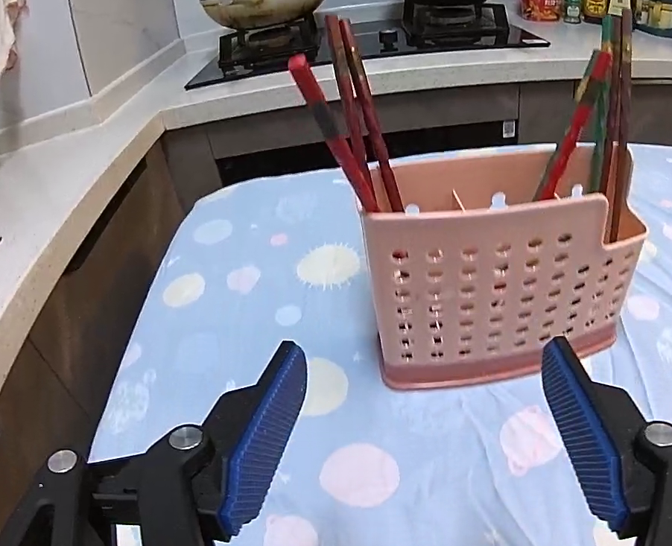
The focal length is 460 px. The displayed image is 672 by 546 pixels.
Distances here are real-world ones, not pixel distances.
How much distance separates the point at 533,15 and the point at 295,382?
1.280 metres

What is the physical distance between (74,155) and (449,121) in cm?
68.1

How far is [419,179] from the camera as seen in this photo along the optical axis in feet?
0.919

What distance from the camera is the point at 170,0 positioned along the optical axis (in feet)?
3.647

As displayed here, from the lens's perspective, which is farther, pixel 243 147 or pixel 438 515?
pixel 243 147

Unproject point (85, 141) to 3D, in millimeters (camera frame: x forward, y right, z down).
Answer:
(714, -461, -216)

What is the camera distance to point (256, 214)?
52.9cm

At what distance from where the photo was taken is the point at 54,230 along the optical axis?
0.472 m

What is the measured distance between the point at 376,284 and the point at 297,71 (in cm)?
13.9

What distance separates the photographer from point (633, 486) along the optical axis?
0.059 metres

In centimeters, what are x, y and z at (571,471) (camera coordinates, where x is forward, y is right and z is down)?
(24.2, 14.1, 13.0)

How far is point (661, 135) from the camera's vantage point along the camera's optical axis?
0.805 metres

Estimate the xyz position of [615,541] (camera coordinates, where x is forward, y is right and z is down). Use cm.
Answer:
(19.7, 15.1, 16.5)

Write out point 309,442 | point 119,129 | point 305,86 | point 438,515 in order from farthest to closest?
1. point 119,129
2. point 309,442
3. point 438,515
4. point 305,86

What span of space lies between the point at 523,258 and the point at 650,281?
20.6cm

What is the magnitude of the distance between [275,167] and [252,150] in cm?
5.7

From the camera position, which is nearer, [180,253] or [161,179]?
[180,253]

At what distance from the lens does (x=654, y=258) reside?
0.366 metres

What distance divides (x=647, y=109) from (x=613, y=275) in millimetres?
773

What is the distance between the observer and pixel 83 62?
714mm

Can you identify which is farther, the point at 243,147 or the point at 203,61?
the point at 203,61

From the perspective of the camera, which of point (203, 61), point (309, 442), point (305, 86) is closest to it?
point (305, 86)

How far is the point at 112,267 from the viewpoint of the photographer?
60.5 cm
